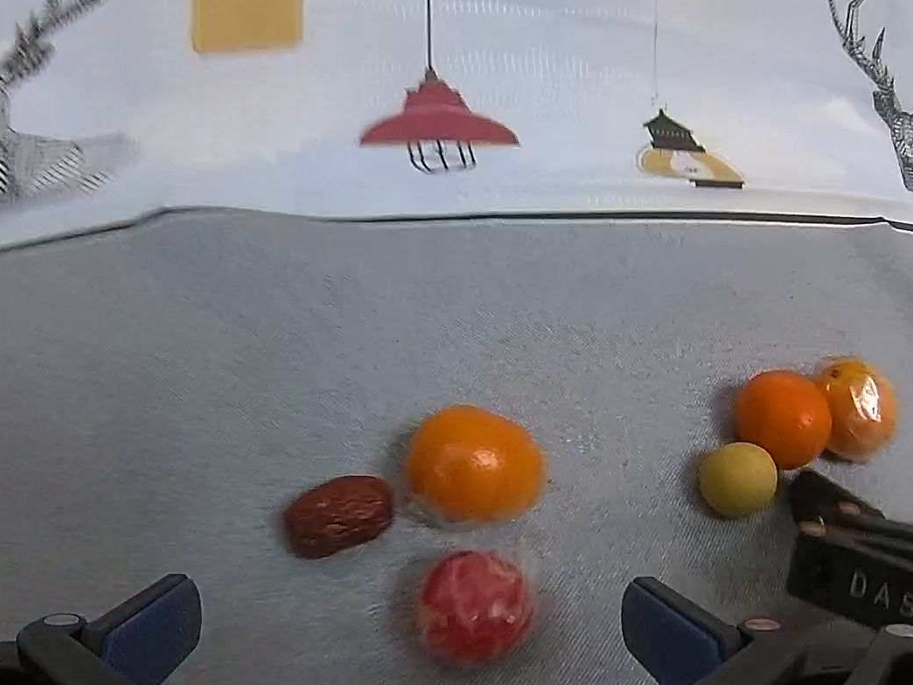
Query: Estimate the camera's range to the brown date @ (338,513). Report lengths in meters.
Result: Roughly 0.187 meters.
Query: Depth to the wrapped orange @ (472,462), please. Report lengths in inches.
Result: Roughly 7.2 inches.
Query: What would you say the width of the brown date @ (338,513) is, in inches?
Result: Roughly 0.8 inches.
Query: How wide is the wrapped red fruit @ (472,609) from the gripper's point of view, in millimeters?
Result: Roughly 32 millimeters.
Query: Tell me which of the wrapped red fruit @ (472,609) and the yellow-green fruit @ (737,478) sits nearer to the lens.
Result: The wrapped red fruit.
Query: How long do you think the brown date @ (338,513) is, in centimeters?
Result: Roughly 3.5 centimeters.
